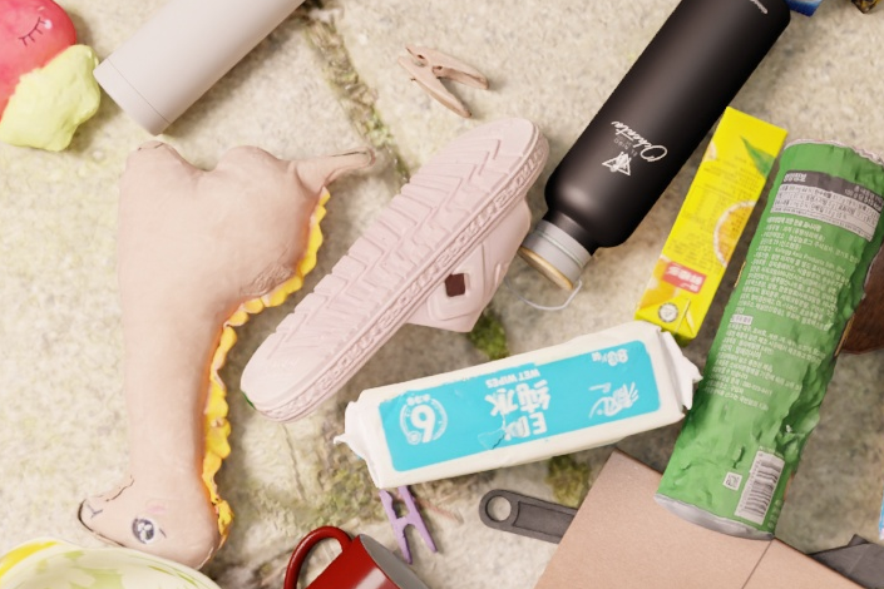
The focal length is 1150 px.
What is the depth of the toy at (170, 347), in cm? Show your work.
Edge pixels: (257, 146), (97, 537)
Real size ≈ 25.6 cm
Apparent size = √((257 − 97)² + (537 − 146)²) = 422 px
Depth = focal length × real size ÷ apparent size = 1150 × 25.6 ÷ 422 = 69.8 cm
